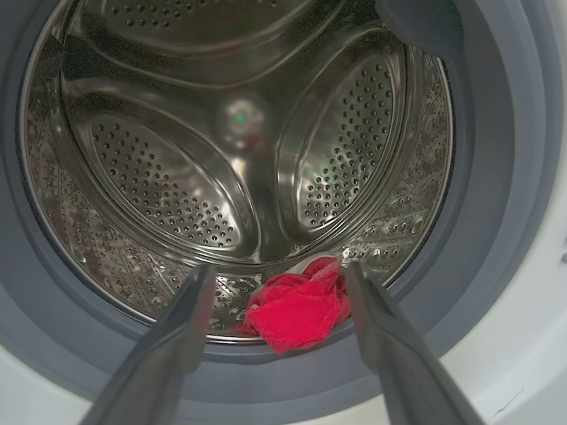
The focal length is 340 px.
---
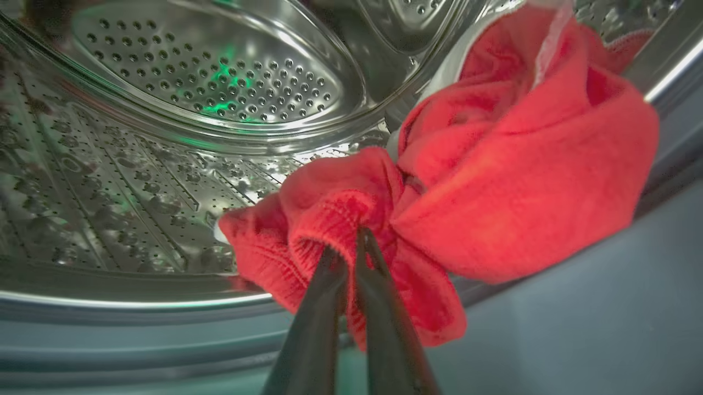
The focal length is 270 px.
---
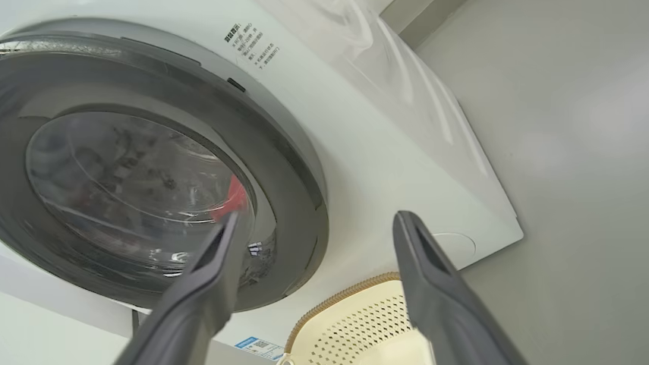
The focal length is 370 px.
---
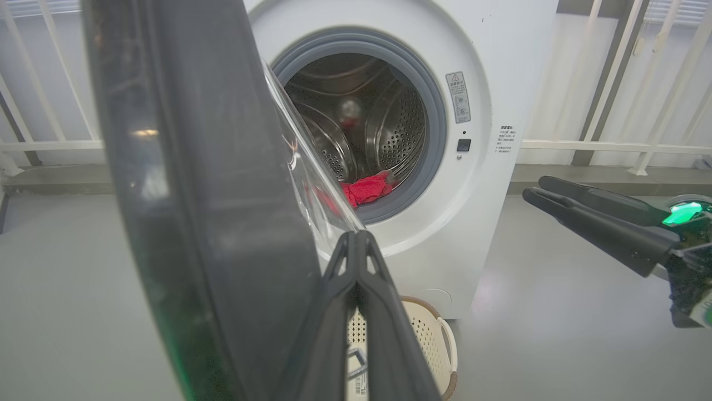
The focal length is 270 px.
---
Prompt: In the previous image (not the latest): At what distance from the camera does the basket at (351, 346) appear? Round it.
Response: 67 cm.

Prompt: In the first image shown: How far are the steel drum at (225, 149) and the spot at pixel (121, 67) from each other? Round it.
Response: 17 cm.

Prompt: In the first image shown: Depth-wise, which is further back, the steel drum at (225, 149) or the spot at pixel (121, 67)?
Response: The steel drum at (225, 149).

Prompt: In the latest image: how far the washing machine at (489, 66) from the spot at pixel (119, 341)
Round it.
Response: 98 cm.

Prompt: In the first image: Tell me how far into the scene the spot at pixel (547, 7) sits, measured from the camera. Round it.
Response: 14 cm.

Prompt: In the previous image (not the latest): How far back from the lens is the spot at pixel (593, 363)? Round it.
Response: 43 cm.

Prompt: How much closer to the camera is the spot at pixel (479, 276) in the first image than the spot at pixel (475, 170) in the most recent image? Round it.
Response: 29 cm.

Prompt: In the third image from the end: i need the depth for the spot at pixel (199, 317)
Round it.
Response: 15 cm.

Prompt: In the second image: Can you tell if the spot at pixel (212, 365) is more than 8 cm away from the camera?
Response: Yep.

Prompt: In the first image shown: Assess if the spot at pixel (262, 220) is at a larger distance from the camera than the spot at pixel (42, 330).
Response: Yep.

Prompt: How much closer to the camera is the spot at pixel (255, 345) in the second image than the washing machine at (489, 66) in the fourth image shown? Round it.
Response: 26 cm.

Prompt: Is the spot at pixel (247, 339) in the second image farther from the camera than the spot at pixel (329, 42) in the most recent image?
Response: Nope.

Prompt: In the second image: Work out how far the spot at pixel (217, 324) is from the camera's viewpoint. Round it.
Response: 15 cm.

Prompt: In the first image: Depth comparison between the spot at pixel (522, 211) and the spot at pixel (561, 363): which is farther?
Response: The spot at pixel (561, 363).

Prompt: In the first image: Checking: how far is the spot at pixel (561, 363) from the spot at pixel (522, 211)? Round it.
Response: 13 cm.

